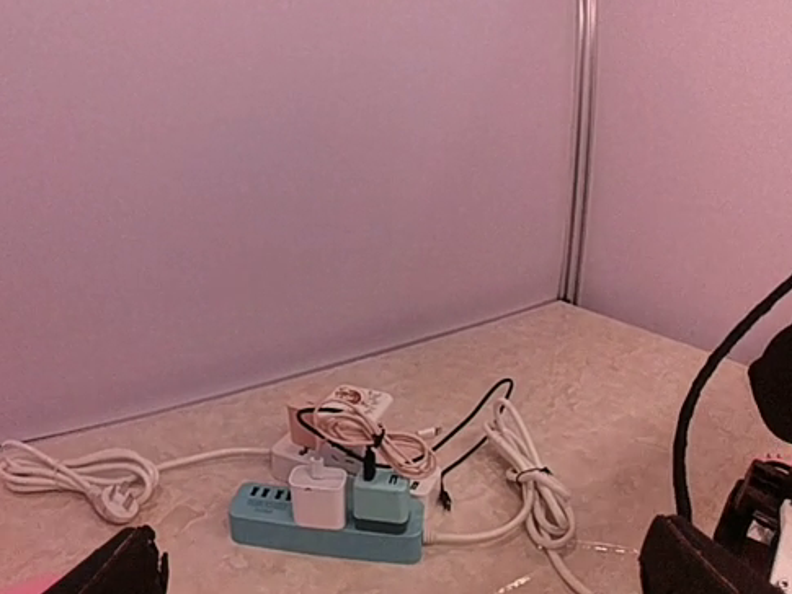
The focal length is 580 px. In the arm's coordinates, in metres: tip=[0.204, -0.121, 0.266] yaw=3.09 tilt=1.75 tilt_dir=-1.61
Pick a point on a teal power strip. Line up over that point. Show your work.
Teal power strip: pixel (258, 511)
Spot straight below the gripper: below the image
Offset right in the image ≈ -0.106 m
Offset up in the image ≈ 0.286 m
Image right, in the arm's axes = (cos(yaw), sin(yaw)) = (cos(3.09), sin(3.09)) = (-0.999, 0.052)
Image up, in the arm's axes = (-sin(yaw), cos(yaw)) = (-0.052, -0.999)
Move = offset right · image right + offset up · image up = -0.106 · (-0.999, 0.052) + 0.286 · (-0.052, -0.999) = (0.091, -0.291) m
New position = tip + move = (0.204, -0.121) + (0.091, -0.291) = (0.295, -0.412) m
Distance to move = √(0.091² + (-0.291)²) = 0.305 m
Already lined up (within 0.02 m)? 0.305 ≥ 0.02, so no
